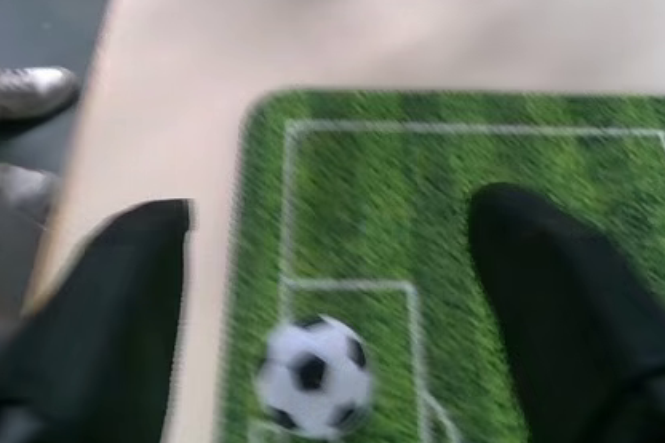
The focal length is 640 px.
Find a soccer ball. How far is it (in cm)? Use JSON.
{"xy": [312, 383], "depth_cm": 11.7}
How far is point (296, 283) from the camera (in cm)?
14.7
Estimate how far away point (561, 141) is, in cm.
17.0
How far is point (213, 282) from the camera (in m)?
0.149
